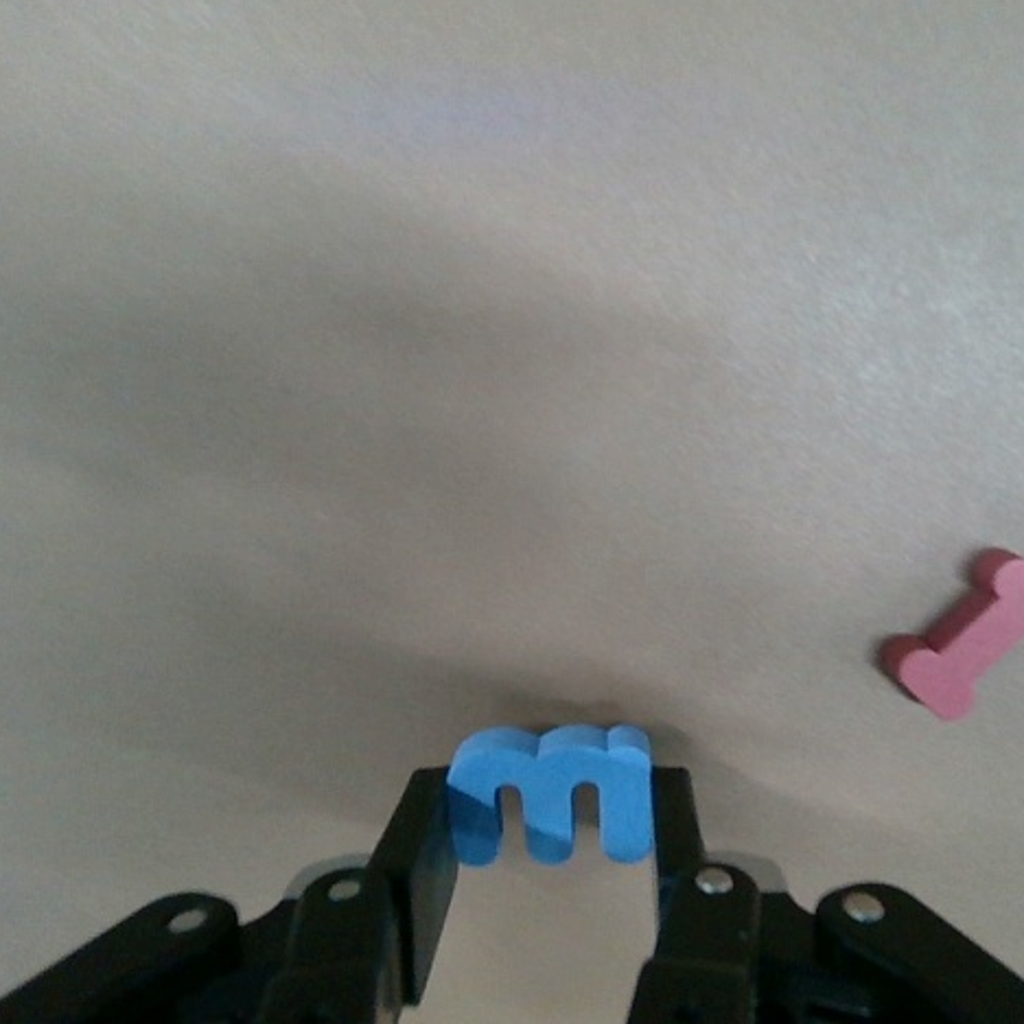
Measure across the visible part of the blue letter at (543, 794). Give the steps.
Real span ~ 3.5 cm
Edge pixels: (447, 796), (650, 793)
Apparent span = sqrt((650 - 447)**2 + (796 - 793)**2) = 203 px
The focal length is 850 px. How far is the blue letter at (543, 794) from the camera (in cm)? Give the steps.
Depth = focal length * real span / apparent span = 850 * 3.5 / 203 = 14.7 cm
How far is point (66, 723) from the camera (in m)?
0.162
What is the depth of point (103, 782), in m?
0.164
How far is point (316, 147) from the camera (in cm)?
14.1
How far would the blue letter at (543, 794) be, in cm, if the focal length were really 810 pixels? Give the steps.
Depth = focal length * real span / apparent span = 810 * 3.5 / 203 = 14.0 cm
